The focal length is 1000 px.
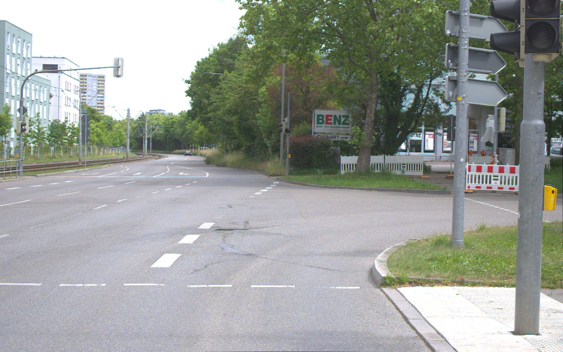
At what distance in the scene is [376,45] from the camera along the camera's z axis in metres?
47.2

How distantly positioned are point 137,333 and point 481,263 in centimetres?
528

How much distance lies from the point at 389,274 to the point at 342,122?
144 ft

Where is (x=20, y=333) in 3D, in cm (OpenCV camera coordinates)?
(-217, 134, 841)

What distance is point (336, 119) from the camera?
5530 centimetres

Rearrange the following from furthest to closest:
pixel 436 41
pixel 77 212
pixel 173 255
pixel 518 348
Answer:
pixel 436 41, pixel 77 212, pixel 173 255, pixel 518 348

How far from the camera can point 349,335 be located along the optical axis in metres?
8.55

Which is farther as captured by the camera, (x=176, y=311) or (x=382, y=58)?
(x=382, y=58)

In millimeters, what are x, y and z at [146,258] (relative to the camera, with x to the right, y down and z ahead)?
(-1813, 1171, 13703)

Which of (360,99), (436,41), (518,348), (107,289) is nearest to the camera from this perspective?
(518,348)

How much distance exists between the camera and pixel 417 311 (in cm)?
958

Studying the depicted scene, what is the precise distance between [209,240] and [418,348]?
894 centimetres

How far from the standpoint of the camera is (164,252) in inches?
571

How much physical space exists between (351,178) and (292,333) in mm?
36614

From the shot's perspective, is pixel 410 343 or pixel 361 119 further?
pixel 361 119

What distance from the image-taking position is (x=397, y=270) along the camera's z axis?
11749 millimetres

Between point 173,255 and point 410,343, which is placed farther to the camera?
point 173,255

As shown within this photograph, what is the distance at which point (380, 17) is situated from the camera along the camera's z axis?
50.4 metres

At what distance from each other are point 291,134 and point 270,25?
9.40m

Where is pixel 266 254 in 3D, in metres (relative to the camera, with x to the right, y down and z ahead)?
(-0.20, 1.18, 14.50)

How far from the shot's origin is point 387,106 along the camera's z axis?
5304cm

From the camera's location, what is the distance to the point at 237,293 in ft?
35.4

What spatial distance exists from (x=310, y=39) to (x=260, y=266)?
125ft
